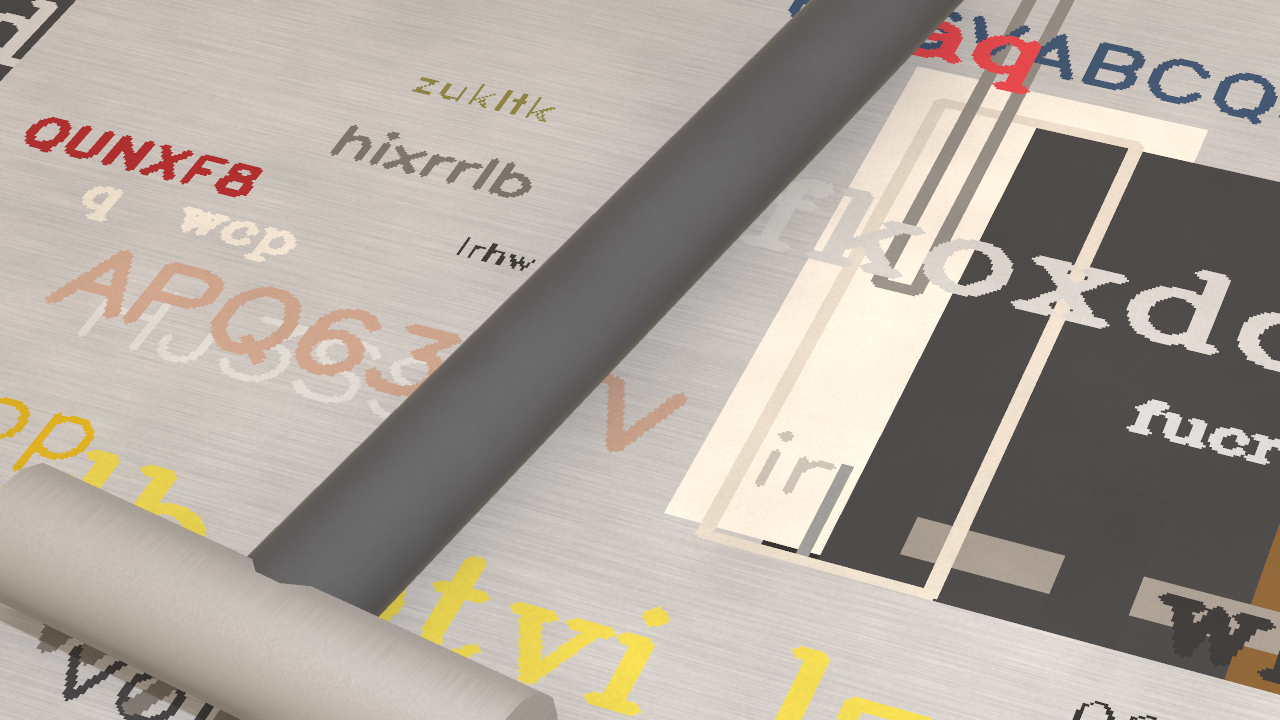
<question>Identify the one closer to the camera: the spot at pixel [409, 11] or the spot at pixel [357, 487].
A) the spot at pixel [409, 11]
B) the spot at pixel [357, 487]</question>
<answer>B</answer>
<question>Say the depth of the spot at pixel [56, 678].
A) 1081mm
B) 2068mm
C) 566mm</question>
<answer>C</answer>
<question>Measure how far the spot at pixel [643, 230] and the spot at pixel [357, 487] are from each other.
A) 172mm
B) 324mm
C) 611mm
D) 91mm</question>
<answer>D</answer>
